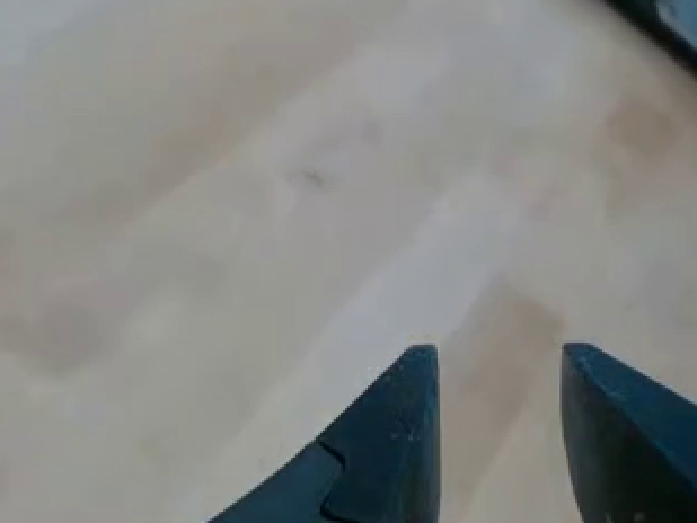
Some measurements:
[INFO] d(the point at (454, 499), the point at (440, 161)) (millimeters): 186
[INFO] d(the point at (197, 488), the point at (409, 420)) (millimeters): 226
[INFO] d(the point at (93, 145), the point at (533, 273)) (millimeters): 229
